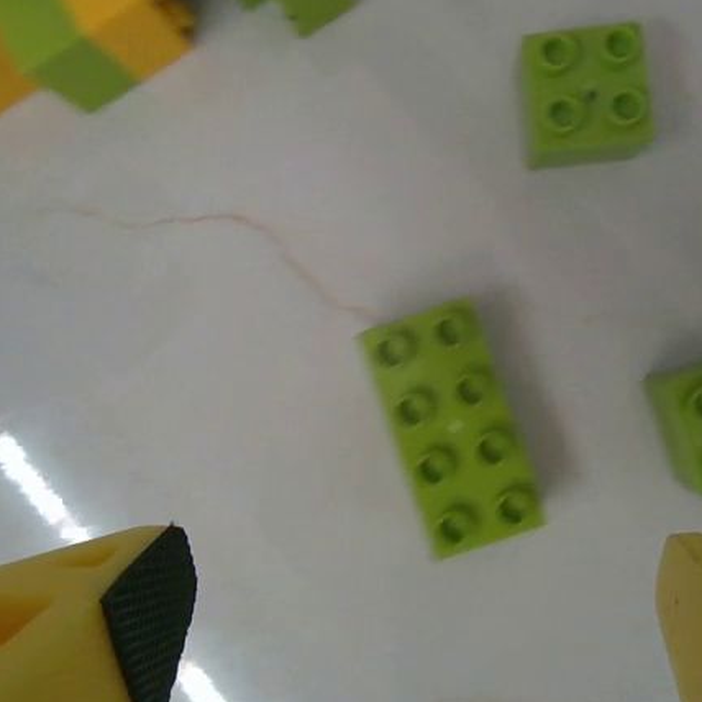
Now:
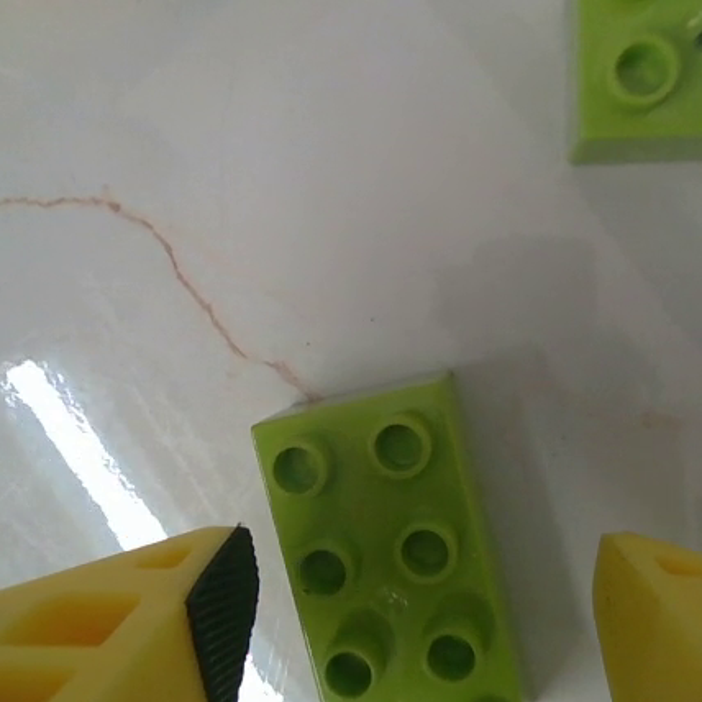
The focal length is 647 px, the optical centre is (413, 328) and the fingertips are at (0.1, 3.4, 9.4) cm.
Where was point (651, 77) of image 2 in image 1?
[567, 117]
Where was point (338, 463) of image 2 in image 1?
[414, 346]
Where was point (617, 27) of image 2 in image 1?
[547, 92]
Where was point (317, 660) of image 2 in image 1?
[410, 467]
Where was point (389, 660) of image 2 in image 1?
[456, 459]
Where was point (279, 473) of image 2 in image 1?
[379, 356]
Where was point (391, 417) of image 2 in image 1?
[443, 316]
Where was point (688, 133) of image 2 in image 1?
[590, 145]
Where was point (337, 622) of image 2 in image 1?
[422, 441]
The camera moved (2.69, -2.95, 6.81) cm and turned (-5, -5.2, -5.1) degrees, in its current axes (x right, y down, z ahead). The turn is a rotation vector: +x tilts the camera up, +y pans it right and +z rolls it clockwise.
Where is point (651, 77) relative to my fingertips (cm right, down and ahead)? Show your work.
In image 1: (567, 117)
Lens distortion: small
Without the rotation = (567, 117) rotated by (5, 5.2, 5.1) degrees = (659, 64)
Shift in y = 64 - 77 = -13 px
Pixels from centre = 64 - 328 = -264 px
Depth = (focal length × move down - pixels from centre × move ahead) / shift = (647 × (-2.95) - (-264) × 6.81) / (-13) = (-1908.65 - (-1797.84)) / (-13) = -110.81 / (-13) = 8.5 cm
Right of the camera = (x - centre x) × depth / focal length = (651 - 413) × 8.5 / 647 = 3.1 cm
Down from the camera = (y - centre y) × depth / focal length = (77 - 328) × 8.5 / 647 = -3.3 cm
From the fingertips = (right, down, depth) - fingertips = (3.1, -3.3, 8.5) - (0.1, 3.4, 9.4) = (3.0, -6.7, -0.9) cm
Is that point where the fingertips would close? no
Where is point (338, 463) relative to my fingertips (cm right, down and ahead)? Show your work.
In image 1: (414, 346)
Lens distortion: small
Without the rotation = (414, 346) rotated by (5, 5.2, 5.1) degrees = (474, 292)
Shift in y = 292 - 463 = -171 px
Pixels from centre = 292 - 328 = -36 px
Depth = (focal length × move down - pixels from centre × move ahead) / shift = (647 × (-2.95) - (-36) × 6.81) / (-171) = (-1908.65 - (-245.16)) / (-171) = -1663.49 / (-171) = 9.7 cm
Right of the camera = (x - centre x) × depth / focal length = (338 - 413) × 9.7 / 647 = -1.1 cm
Down from the camera = (y - centre y) × depth / focal length = (463 - 328) × 9.7 / 647 = 2.0 cm
From the fingertips = (right, down, depth) - fingertips = (-1.1, 2.0, 9.7) - (0.1, 3.4, 9.4) = (-1.2, -1.4, 0.3) cm
Is that point where the fingertips would close? maybe
